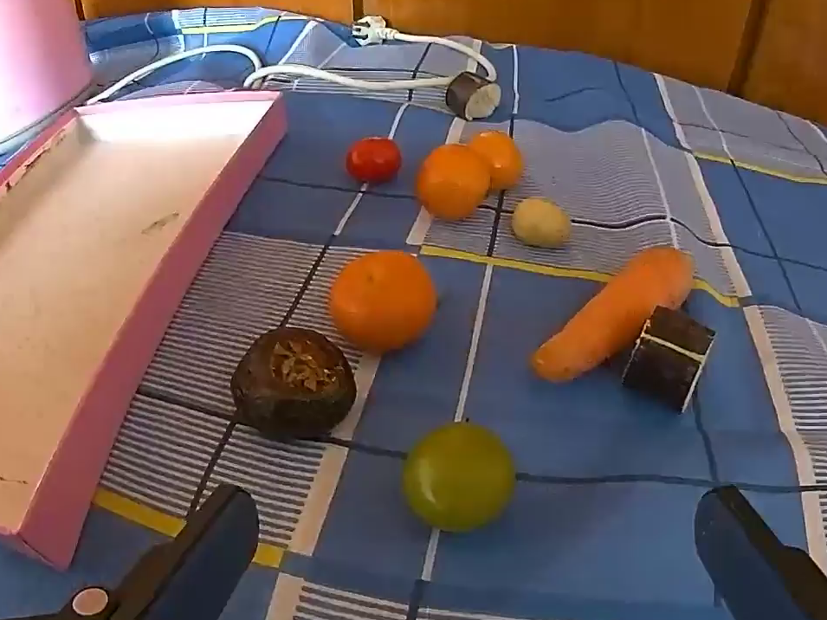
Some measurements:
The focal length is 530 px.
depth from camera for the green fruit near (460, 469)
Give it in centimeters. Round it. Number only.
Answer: 14
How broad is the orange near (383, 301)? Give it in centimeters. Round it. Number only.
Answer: 4
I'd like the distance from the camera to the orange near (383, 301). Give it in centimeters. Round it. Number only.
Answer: 19
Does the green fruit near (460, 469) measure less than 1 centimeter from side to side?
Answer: no
